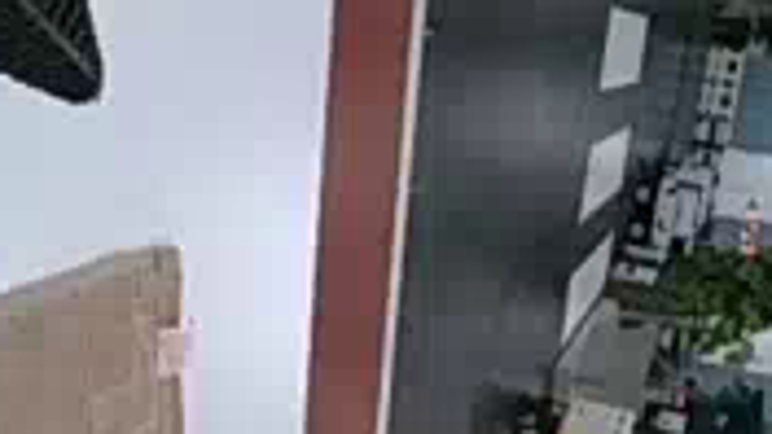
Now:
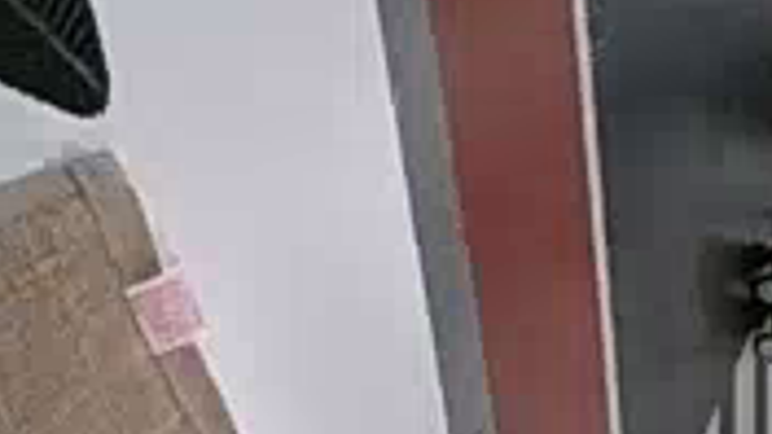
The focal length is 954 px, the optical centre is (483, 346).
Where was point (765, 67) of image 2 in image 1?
[557, 237]
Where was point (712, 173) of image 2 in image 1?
[496, 321]
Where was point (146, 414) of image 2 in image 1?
[151, 408]
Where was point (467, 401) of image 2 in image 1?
out of view
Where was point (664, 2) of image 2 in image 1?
[478, 164]
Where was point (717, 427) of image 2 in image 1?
out of view
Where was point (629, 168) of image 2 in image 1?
[424, 303]
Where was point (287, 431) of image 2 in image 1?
out of view
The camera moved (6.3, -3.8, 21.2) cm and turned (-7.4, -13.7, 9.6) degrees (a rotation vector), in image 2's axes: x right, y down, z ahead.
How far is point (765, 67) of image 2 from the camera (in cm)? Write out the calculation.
In image 1: (557, 237)
Lens distortion: small
With the camera's turn undone = (557, 237) rotated by (7.4, 13.7, -9.6) degrees = (768, 70)
Shift in x = 768 - 765 = 3 px, too small to triangulate
Depth ≈ 539.5 cm
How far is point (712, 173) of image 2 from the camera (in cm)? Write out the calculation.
In image 1: (496, 321)
Lens distortion: small
With the camera's turn undone = (496, 321) rotated by (7.4, 13.7, -9.6) degrees = (715, 172)
Shift in x = 715 - 712 = 3 px, too small to triangulate
Depth ≈ 447.0 cm
